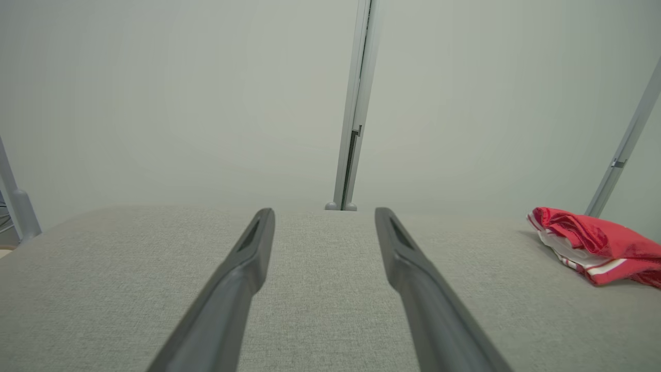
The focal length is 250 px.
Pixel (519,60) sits 28.9 inches from the camera.
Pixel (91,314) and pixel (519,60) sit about 42.5 inches from each other.
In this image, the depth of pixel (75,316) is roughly 9.0 inches.
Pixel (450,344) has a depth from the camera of 2.1 inches.
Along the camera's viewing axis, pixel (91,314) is 9.1 inches out.
